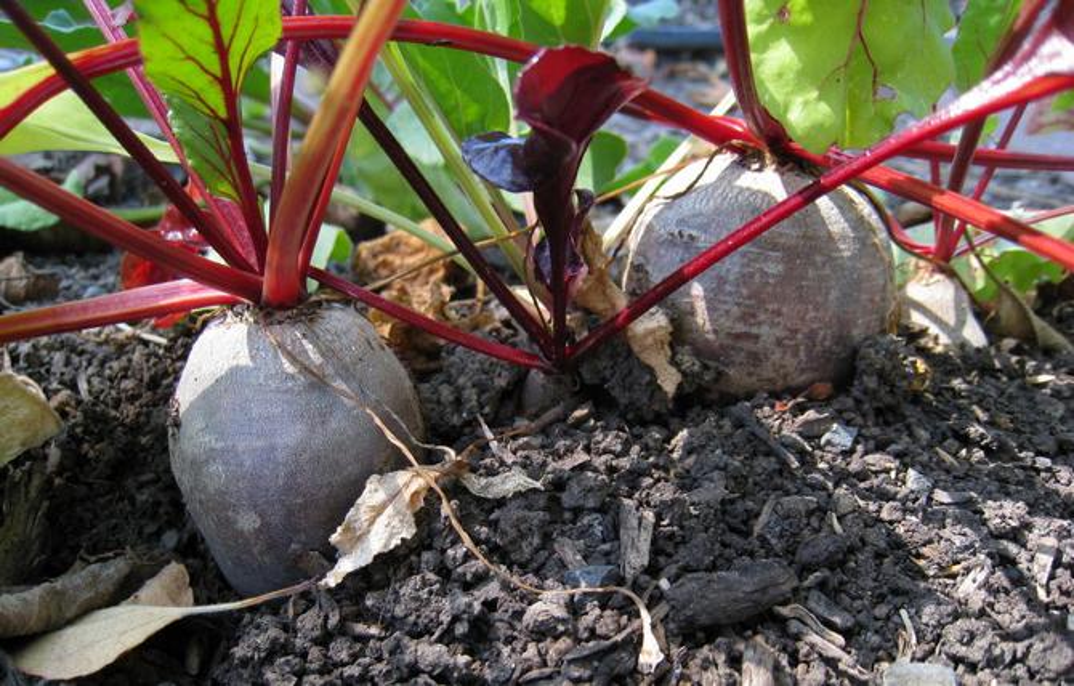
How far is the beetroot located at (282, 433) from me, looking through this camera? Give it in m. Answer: Roughly 0.420m from the viewpoint.
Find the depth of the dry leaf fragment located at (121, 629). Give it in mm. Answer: Roughly 402mm from the viewpoint.
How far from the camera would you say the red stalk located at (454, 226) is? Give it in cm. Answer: About 45.2cm from the camera.
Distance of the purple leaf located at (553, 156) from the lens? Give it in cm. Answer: Its depth is about 39.8cm.
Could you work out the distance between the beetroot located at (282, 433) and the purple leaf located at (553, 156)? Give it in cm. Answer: Best guess: 11.4cm.
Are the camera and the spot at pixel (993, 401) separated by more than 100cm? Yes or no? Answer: no
